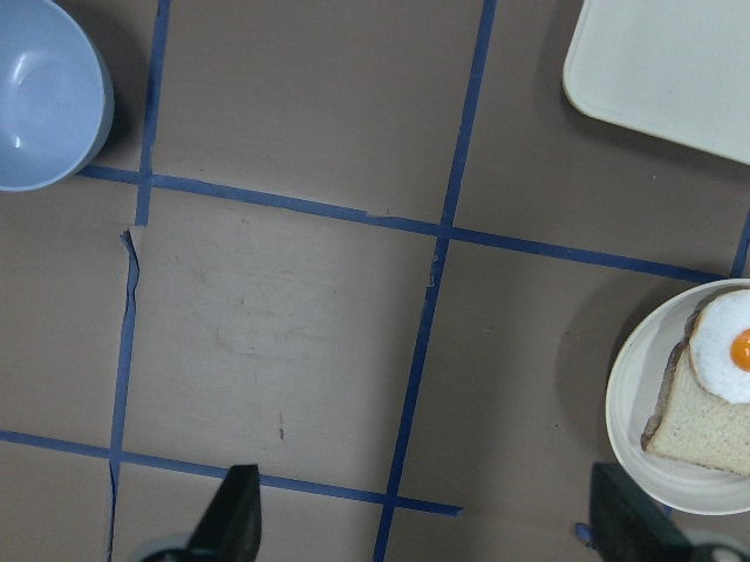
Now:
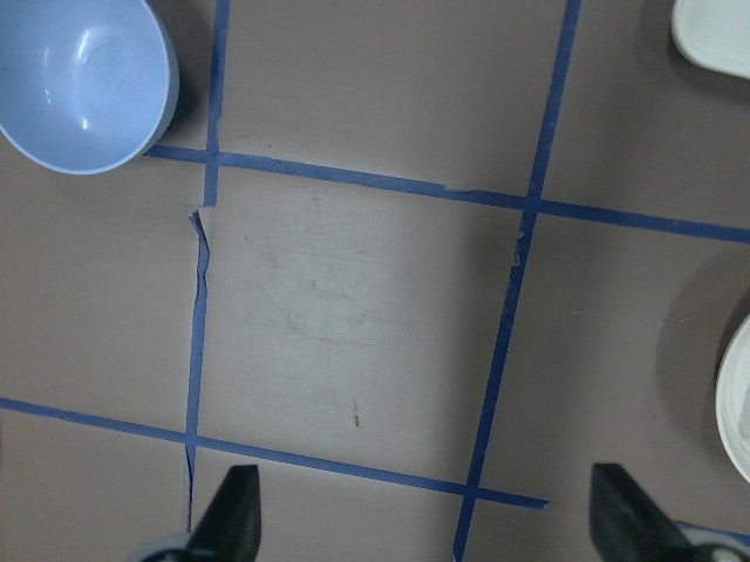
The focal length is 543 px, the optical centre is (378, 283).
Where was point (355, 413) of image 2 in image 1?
[280, 427]
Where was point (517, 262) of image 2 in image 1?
[432, 284]
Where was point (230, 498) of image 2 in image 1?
on the gripper
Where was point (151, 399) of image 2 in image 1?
[75, 415]
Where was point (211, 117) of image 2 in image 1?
[145, 141]
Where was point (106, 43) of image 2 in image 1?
[42, 67]
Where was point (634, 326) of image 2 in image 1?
[536, 342]
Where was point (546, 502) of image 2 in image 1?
[459, 509]
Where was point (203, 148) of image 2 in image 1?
[136, 169]
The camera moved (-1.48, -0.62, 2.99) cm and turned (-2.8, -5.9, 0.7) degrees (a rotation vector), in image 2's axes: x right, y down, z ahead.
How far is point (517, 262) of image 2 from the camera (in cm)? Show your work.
Same point in image 1: (432, 284)
Lens distortion: small
Corrected for the turn = (432, 284) rotated by (2.8, 5.9, -0.7) degrees = (489, 256)
Parallax in x = 489 - 517 = -28 px
Pixels from centre = 489 - 378 = 111 px
Depth = (focal length * move right - pixels from centre * move ahead) / parallax = (543 * (-1.48) - 111 * 2.99) / (-28) = (-803.64 - 331.89) / (-28) = -1135.53 / (-28) = 40.6 cm
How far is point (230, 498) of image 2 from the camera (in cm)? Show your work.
Same point in image 1: it moves with the camera, so can't triangulate
Estimated depth ≈ 12.6 cm
